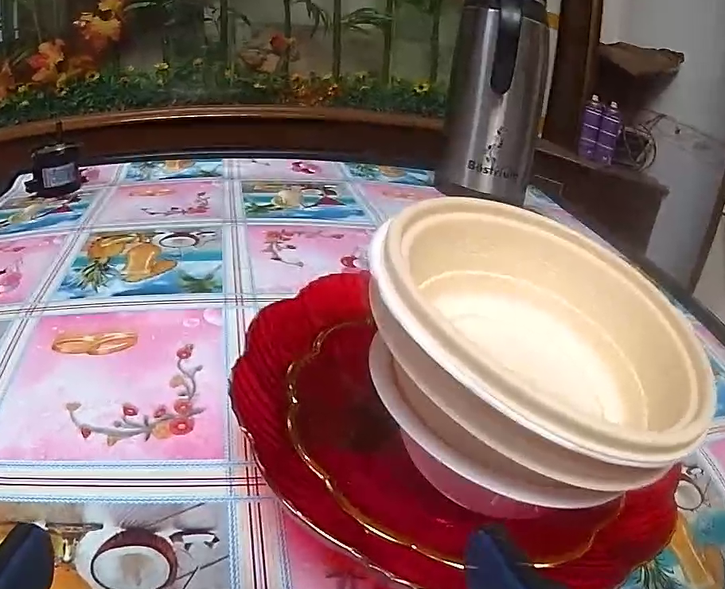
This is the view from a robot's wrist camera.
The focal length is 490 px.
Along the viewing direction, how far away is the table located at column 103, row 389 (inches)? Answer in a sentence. The depth of the table located at column 103, row 389 is 9.0 inches.
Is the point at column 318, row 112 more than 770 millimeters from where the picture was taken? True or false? true
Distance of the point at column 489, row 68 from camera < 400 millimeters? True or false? false
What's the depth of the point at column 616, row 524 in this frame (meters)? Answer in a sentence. The depth of the point at column 616, row 524 is 0.164 meters.
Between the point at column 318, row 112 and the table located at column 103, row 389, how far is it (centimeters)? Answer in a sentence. The estimated distance from the point at column 318, row 112 to the table located at column 103, row 389 is 119.5 centimeters.
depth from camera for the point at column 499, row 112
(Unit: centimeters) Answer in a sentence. The point at column 499, row 112 sits 56.9 centimeters from the camera.
